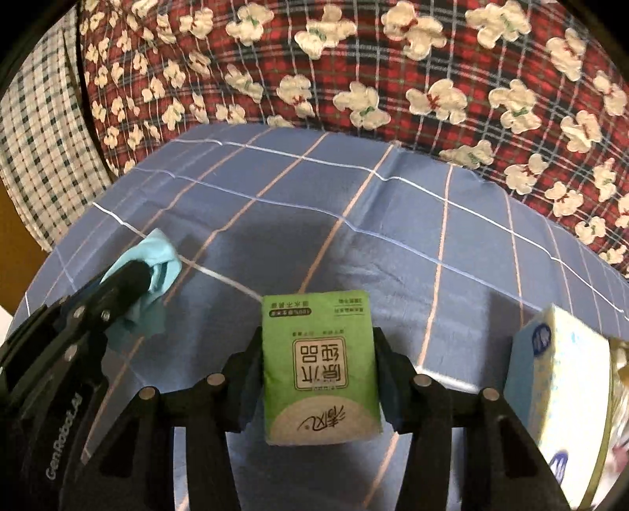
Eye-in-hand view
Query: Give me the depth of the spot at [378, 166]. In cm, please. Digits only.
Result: 26
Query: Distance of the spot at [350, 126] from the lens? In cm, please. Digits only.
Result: 29
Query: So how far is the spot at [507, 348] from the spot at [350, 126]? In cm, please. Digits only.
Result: 32
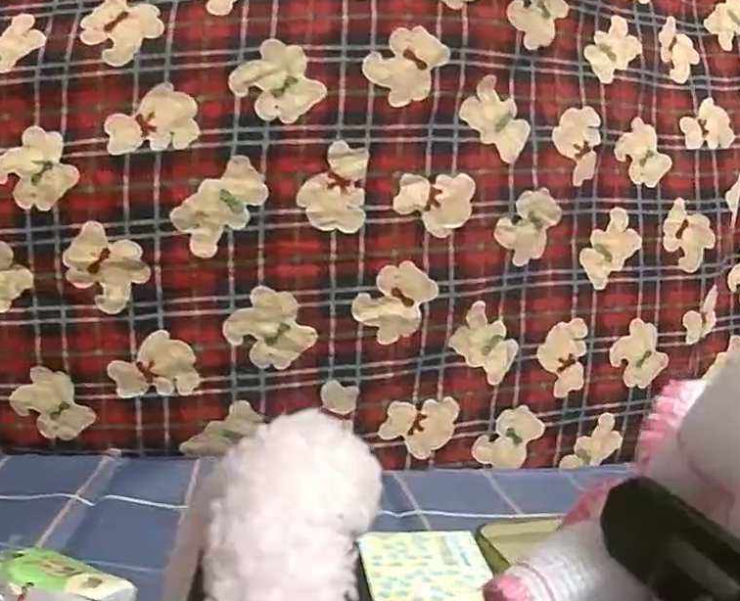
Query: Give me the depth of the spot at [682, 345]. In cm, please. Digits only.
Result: 60
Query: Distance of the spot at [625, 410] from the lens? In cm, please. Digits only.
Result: 60
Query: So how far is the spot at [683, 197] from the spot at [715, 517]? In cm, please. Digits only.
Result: 59
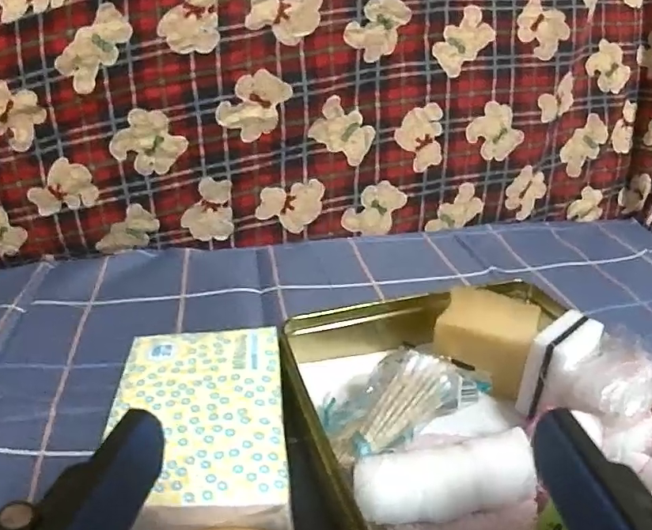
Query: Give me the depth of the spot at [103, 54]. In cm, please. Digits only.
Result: 39
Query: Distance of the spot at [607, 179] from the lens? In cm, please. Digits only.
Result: 60
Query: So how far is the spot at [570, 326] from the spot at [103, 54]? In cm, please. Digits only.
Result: 44
